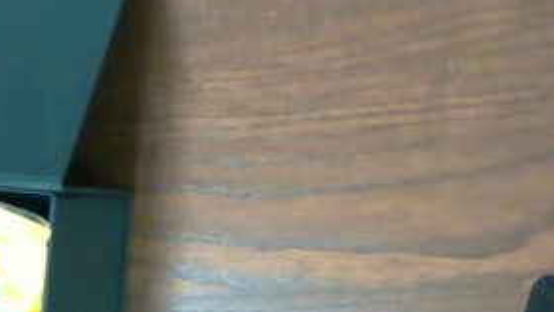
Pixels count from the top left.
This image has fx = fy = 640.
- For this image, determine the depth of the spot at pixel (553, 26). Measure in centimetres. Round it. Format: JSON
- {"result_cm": 31}
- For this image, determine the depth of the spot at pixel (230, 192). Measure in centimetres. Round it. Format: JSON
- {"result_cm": 33}
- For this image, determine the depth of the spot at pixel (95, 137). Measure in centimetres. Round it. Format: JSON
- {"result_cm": 35}
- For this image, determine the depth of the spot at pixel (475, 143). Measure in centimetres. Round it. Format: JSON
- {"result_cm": 31}
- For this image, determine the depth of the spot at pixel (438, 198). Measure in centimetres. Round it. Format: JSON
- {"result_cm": 32}
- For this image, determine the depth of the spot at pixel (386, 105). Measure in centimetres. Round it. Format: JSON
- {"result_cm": 32}
